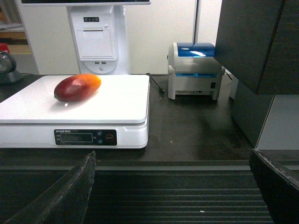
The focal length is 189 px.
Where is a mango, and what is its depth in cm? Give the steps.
Location: (77, 87)
Edge pixels: (54, 91), (100, 84)
Size in the image = √((100 - 54)² + (91 - 84)²) = 47 px
True size ≈ 10.9 cm
Depth = focal length × true size / size in the image = 189 × 10.9 / 47 = 43.8 cm
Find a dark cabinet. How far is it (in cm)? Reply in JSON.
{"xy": [252, 42], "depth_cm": 32.1}
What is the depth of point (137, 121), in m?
0.384
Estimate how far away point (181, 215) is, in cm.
47.8
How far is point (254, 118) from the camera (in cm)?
42.2
